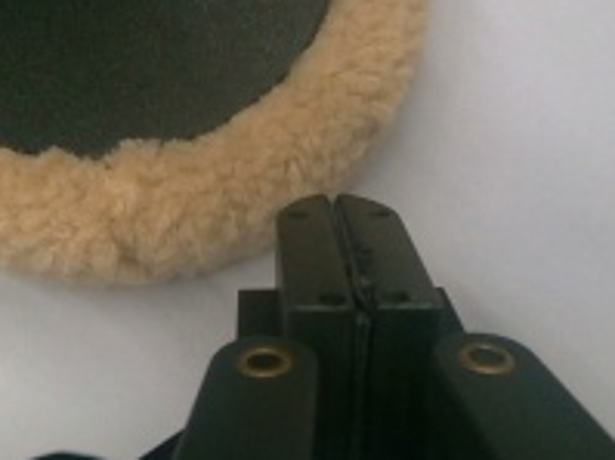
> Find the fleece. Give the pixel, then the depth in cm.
(131,220), 11.9 cm
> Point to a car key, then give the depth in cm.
I'd need a view that shows the car key, and this one doesn't.
